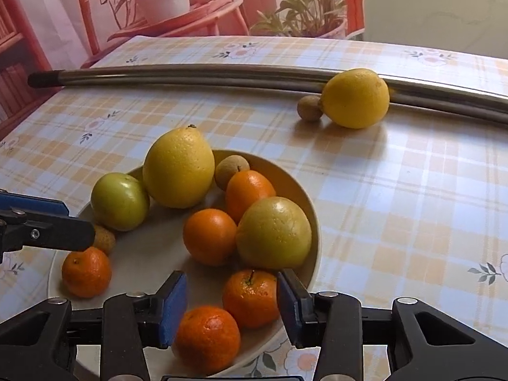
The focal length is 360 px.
Horizontal move in the image needed to bring the lemon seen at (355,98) to the cream plate seen at (148,253): left.
The cream plate seen at (148,253) is the target; the vertical direction the large yellow fruit seen at (177,172) needs to travel in the image is down.
Left/right direction to push the lemon to the small brown fruit seen at (234,164): left.
Considering only the image's vertical axis, the way the small brown fruit seen at (234,164) lies from the cream plate seen at (148,253) is up.
The answer for where the lemon is vertically in the image relative to the large yellow fruit seen at (177,172) is up.
The horizontal direction the lemon must move in the image to reach the large yellow fruit seen at (177,172) is left.
